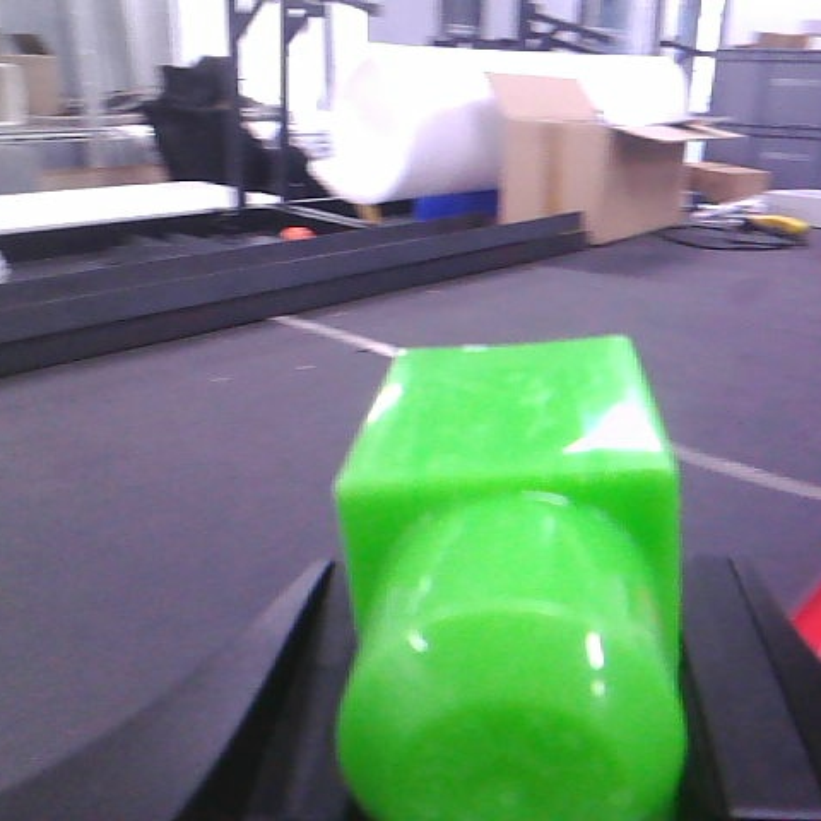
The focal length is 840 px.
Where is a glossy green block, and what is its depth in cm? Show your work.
Location: (507, 491)
Opposite edges: (352, 580), (678, 578)
Size in pixels = sqrt((678 - 352)^2 + (580 - 578)^2) = 326 px
True size: about 3.7 cm
Distance = focal length * true size / size in pixels = 840 * 3.7 / 326 = 9.5 cm
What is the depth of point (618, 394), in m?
0.109
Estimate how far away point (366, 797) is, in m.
0.082
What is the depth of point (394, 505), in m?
0.095
